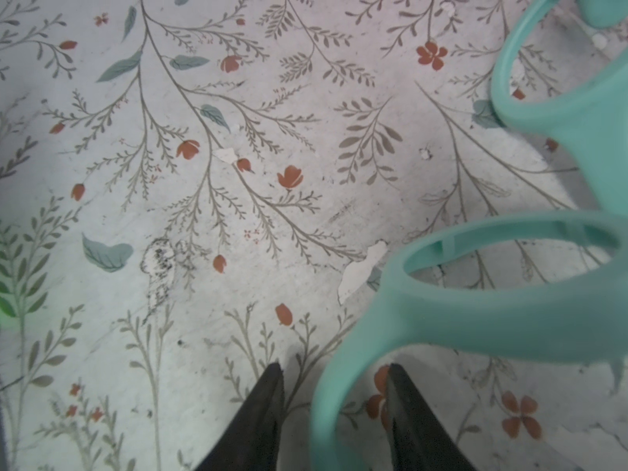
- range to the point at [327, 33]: 15.7 centimetres
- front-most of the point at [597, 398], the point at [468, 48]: The point at [597, 398]
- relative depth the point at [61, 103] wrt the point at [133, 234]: 3.2 centimetres
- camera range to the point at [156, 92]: 15.8 centimetres
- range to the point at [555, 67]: 13.1 centimetres
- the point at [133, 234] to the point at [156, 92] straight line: 8.1 centimetres
